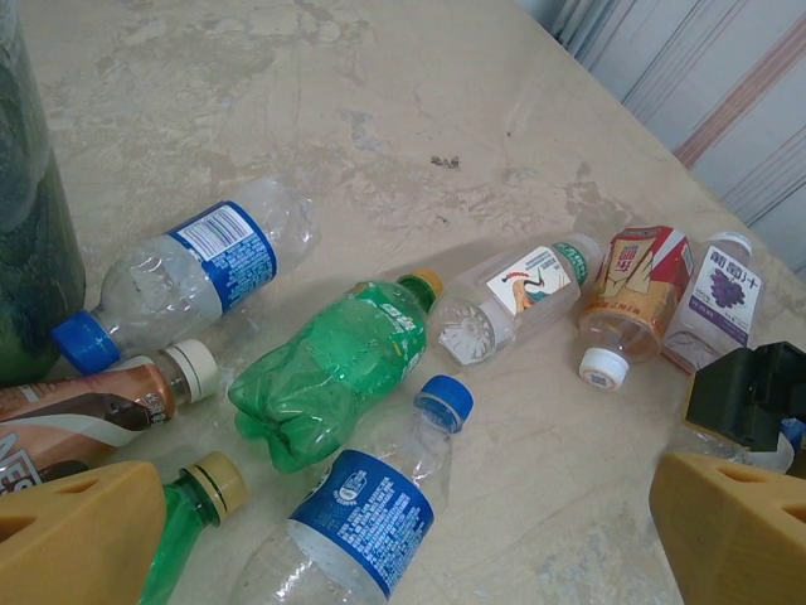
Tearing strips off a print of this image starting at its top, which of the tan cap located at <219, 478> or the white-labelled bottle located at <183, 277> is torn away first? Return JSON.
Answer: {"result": "the white-labelled bottle"}
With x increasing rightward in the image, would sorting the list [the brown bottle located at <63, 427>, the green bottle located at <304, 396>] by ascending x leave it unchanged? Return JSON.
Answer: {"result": "yes"}
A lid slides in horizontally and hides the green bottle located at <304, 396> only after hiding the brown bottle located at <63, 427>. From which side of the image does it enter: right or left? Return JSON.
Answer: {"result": "left"}
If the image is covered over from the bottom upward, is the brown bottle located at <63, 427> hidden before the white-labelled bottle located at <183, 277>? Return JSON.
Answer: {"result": "yes"}
